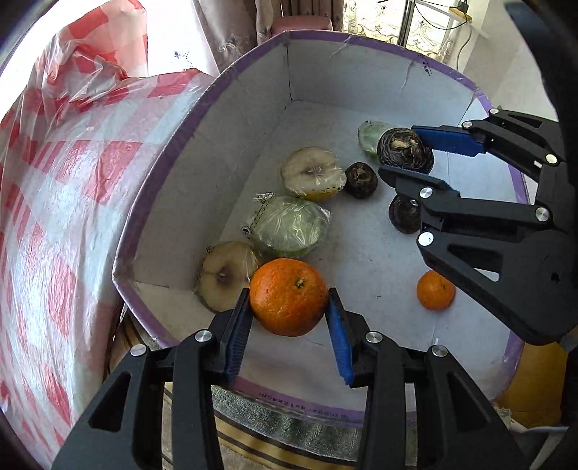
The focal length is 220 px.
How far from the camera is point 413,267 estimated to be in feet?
0.644

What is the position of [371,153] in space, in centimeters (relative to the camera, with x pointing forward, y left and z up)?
(20.7, -8.4, 8.9)

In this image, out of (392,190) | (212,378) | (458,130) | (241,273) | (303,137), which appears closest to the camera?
(212,378)

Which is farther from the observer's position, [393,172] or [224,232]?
[224,232]

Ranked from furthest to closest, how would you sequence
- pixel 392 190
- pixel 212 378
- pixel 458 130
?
1. pixel 392 190
2. pixel 458 130
3. pixel 212 378

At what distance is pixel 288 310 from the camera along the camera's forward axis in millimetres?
97

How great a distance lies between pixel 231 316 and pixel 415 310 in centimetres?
17.7

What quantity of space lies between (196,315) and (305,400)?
0.099 meters

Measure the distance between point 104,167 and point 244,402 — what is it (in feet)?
0.652

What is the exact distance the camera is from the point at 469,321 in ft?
0.544

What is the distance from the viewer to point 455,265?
0.068 meters

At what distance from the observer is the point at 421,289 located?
17.3 centimetres

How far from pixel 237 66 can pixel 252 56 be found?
2.5 cm

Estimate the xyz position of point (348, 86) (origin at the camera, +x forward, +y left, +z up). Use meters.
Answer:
(0.233, -0.075, 0.199)

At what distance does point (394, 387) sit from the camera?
0.163ft

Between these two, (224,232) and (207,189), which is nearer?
(207,189)

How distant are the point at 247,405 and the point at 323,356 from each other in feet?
0.298

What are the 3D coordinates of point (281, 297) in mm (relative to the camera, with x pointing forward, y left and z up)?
(98, 4, -26)

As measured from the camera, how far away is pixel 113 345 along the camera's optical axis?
0.364 feet

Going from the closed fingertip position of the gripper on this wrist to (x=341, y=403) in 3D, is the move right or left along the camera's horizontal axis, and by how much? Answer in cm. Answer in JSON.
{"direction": "right", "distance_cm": 2.5}

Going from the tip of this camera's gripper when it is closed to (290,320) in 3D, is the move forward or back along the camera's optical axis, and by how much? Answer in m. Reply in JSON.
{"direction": "back", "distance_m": 0.034}

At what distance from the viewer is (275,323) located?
0.098 metres

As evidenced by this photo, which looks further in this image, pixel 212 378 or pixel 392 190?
pixel 392 190

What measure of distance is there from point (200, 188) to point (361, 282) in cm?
16.3

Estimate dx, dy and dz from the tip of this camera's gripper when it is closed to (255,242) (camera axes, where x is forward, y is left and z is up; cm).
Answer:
(4.3, 2.7, 3.3)

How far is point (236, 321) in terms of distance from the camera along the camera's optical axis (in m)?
0.088

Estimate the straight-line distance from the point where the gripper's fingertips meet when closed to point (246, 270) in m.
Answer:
0.054
